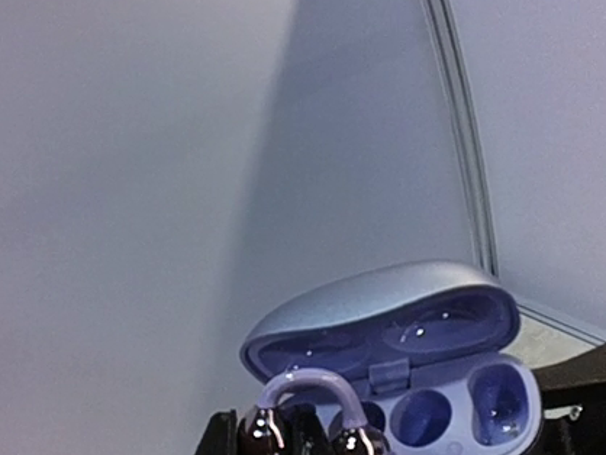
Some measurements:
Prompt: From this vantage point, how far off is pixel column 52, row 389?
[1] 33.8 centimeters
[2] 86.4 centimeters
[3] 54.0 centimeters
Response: 3

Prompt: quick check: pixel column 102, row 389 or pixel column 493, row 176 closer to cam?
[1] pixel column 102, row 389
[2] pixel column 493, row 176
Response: 1

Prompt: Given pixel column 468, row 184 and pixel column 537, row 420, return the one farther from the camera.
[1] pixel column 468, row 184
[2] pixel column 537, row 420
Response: 1

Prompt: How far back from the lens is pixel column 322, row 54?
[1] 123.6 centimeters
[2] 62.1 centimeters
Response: 2

